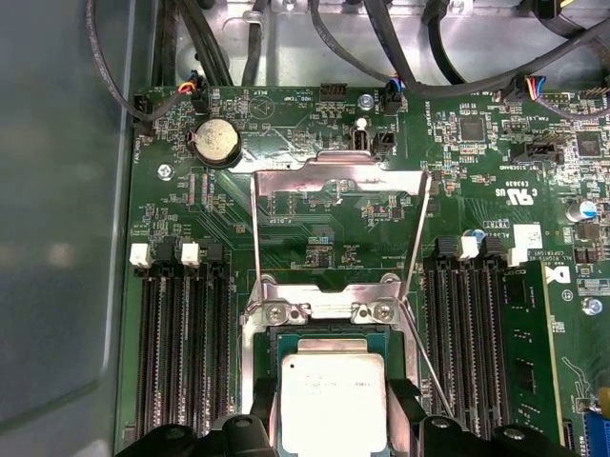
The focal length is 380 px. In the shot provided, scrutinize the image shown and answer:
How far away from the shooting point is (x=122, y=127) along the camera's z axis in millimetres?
172

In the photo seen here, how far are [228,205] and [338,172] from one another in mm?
67

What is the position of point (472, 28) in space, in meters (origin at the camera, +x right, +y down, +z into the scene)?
(0.093, -0.115, 0.208)

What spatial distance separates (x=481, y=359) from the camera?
16.2 cm

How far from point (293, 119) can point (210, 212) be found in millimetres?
60

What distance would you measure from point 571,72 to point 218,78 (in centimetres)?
19.1

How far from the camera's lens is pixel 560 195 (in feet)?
0.588

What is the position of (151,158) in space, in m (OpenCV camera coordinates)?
(-0.072, -0.035, 0.176)

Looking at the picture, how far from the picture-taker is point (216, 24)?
208mm

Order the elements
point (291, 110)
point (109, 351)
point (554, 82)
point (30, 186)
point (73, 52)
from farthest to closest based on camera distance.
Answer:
point (554, 82), point (291, 110), point (109, 351), point (73, 52), point (30, 186)

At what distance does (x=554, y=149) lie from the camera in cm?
17.2

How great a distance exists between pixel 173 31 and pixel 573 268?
23.5cm

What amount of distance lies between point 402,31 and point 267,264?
14.8 centimetres

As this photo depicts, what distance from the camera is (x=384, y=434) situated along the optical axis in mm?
146

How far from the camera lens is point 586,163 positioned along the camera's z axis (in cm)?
18.2

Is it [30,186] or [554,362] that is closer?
[30,186]

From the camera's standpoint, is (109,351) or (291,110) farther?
(291,110)

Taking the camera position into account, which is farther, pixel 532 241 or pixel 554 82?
pixel 554 82

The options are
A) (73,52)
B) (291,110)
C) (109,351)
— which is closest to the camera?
(73,52)

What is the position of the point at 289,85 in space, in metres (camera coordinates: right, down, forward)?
(-0.008, -0.079, 0.199)

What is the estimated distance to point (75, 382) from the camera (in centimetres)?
13.3

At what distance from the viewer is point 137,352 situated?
0.524 ft

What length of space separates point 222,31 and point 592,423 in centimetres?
26.1
